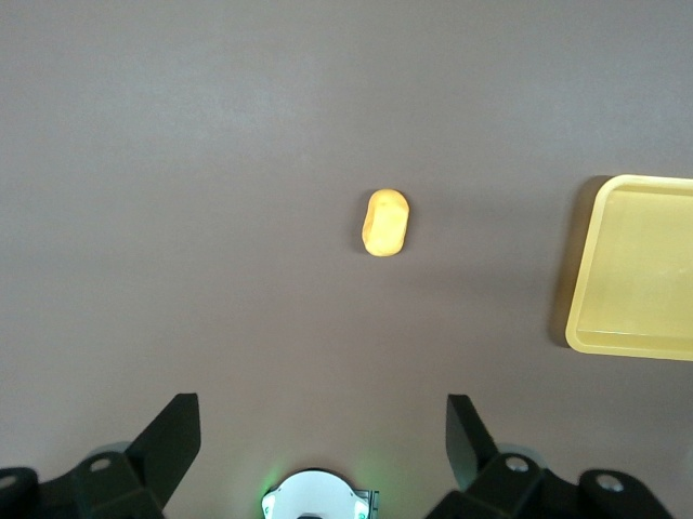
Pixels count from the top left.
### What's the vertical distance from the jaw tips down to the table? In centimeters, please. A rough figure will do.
45 cm.

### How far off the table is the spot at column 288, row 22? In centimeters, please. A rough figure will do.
0 cm.

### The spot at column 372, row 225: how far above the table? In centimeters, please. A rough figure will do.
4 cm.

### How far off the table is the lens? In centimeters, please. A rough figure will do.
59 cm.

